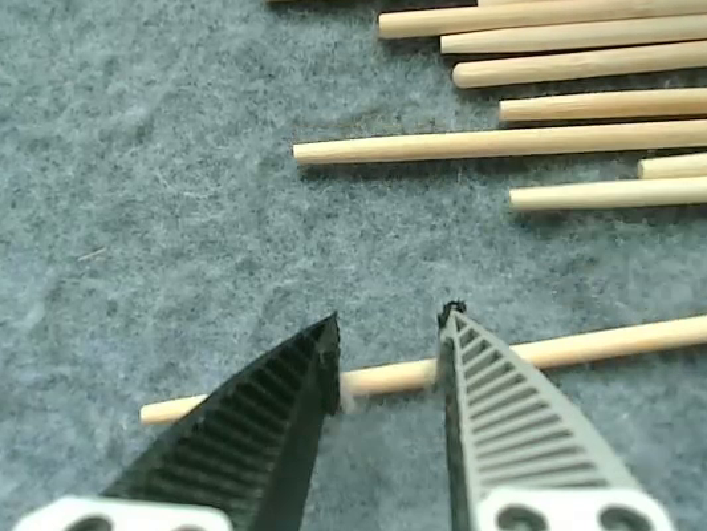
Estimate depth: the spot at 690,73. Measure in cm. It's about 13 centimetres away.
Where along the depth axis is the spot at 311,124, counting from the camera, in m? I'd estimate 0.14 metres.
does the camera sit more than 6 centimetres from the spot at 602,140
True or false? True.
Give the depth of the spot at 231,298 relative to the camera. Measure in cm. Depth: 14 centimetres.
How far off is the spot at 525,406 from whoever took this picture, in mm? It's 100 millimetres away.
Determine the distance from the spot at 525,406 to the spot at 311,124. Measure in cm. My estimate is 8 centimetres.
